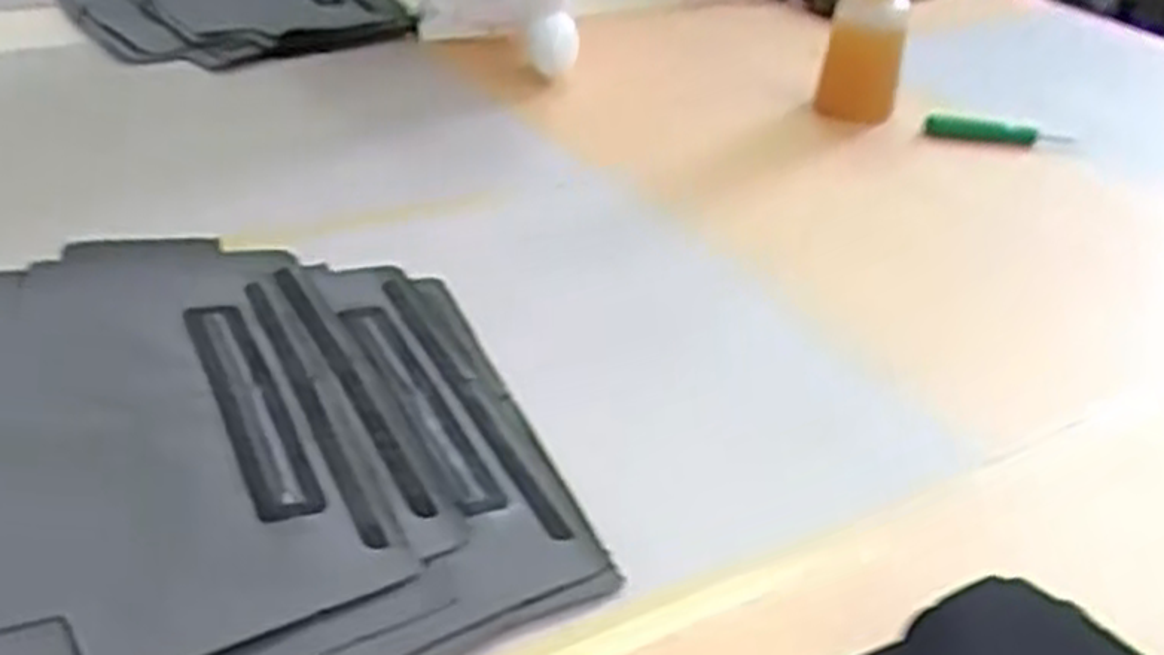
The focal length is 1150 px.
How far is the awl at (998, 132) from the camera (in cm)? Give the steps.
Endpoints: (922, 124), (1075, 139)
True size ≈ 11.7 cm
Size in pixels = √((1075 − 922)² + (139 − 124)²) = 154 px
Depth = focal length × true size ÷ size in pixels = 1150 × 11.7 ÷ 154 = 87.4 cm
